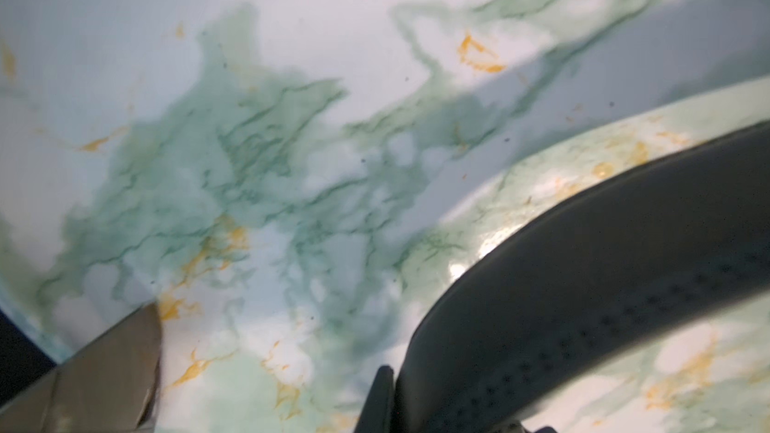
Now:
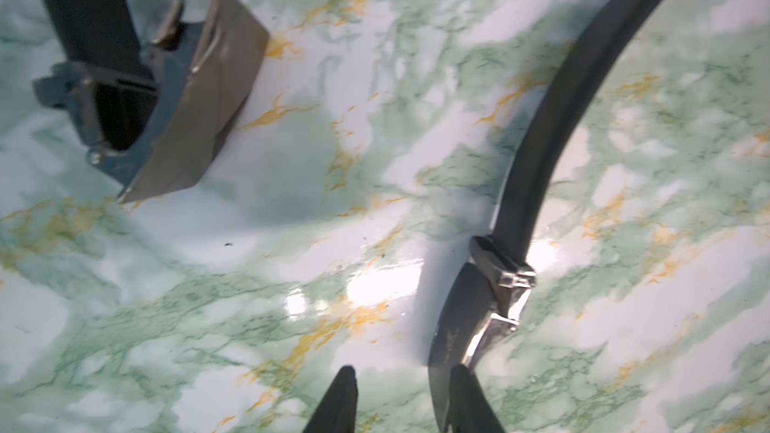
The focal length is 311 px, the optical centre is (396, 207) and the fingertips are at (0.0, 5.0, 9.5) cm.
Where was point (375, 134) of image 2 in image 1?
[315, 361]
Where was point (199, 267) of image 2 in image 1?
out of view
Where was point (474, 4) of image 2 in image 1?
[393, 188]
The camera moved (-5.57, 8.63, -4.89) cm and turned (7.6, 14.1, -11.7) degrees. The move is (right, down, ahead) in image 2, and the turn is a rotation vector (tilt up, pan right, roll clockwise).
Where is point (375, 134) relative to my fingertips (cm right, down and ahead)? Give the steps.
Same point in image 1: (315, 361)
Lens distortion: small
Without the rotation = (315, 361) rotated by (-7.6, -14.1, 11.7) degrees = (173, 407)
Shift in y = 407 - 134 = 273 px
Pixels from centre = 407 - 207 = 200 px
Depth = (focal length * move down - pixels from centre * move ahead) / shift = (311 * 8.63 - 200 * (-4.89)) / 273 = (2683.93 - (-978)) / 273 = 3661.93 / 273 = 13.4 cm
Right of the camera ~ -0.9 cm
Down from the camera ~ -2.9 cm
Offset = (right, down, depth) - fingertips = (-0.9, -2.9, 13.4) - (0.0, 5.0, 9.5) = (-0.9, -7.9, 3.9) cm
If I closed now, would that point be between the fingertips? no
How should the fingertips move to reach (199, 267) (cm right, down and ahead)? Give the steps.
Same point in image 1: out of view, so can't triangulate
Depth ~ 14.3 cm
Right of the camera ~ -9.1 cm
Down from the camera ~ 2.6 cm
Offset = (right, down, depth) - fingertips = (-9.1, 2.6, 14.3) - (0.0, 5.0, 9.5) = (-9.1, -2.4, 4.8) cm
If I closed now, would that point be between the fingertips? no
